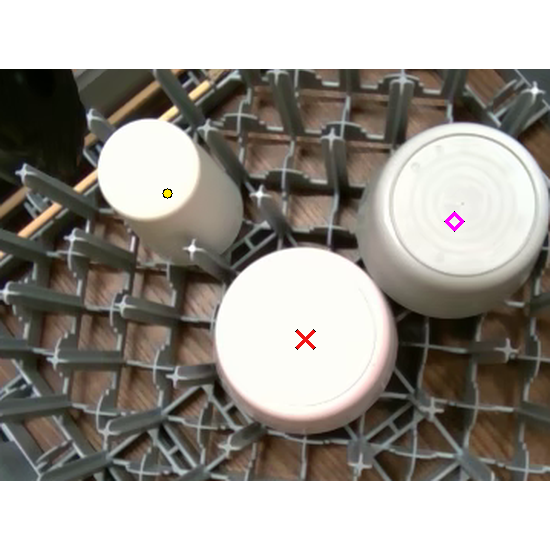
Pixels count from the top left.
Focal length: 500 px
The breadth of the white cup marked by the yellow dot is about 6.2 centimeters.
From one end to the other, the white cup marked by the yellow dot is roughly 9.8 centimeters.
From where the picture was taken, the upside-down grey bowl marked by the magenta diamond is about 27.8 centimeters away.
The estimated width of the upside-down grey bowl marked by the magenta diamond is 10.5 centimeters.
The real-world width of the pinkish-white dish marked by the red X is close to 10.4 centimeters.
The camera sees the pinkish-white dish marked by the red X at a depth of 27.7 centimeters.
